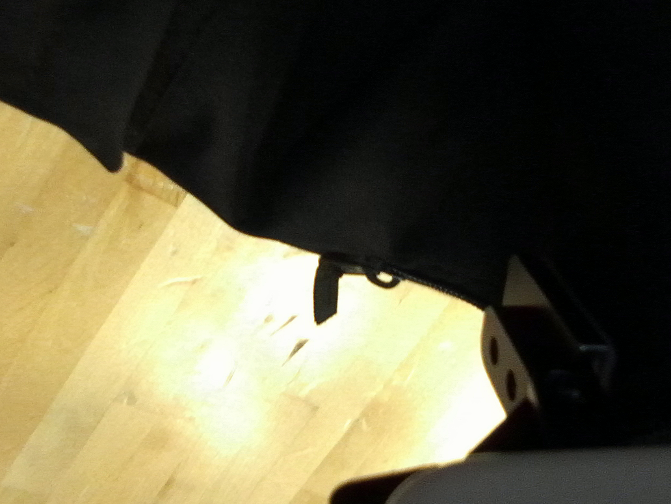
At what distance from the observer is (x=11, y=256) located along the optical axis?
295 mm

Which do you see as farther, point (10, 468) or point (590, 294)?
point (10, 468)

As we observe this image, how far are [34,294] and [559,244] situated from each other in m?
0.243

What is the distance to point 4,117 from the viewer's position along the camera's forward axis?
26.8 cm

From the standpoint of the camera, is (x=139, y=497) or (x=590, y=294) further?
(x=139, y=497)

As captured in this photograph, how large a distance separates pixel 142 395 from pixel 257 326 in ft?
0.233

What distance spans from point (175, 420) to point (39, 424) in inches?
2.78

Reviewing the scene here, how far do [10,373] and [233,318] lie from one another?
11.1 centimetres

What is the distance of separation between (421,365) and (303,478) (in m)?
0.103

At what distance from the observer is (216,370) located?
0.365 m

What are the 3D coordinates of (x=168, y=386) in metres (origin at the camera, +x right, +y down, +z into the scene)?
(-0.089, 0.071, 0.357)

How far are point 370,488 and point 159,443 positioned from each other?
0.970 ft

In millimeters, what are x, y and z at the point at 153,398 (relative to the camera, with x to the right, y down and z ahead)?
(-97, 78, 358)

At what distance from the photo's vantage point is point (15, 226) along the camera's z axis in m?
0.289

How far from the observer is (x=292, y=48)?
182 millimetres

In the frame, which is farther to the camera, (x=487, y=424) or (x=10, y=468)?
(x=487, y=424)

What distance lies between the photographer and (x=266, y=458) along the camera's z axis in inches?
16.05

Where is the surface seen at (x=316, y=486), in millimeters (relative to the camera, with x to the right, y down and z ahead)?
(-12, 149, 435)

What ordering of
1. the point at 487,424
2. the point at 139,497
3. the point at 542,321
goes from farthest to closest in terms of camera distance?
the point at 487,424
the point at 139,497
the point at 542,321

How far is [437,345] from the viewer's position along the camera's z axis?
1.356 ft

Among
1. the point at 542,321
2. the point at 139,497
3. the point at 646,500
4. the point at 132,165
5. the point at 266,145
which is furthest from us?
the point at 139,497

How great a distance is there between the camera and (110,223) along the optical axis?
305 millimetres

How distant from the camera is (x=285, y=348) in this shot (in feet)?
1.224
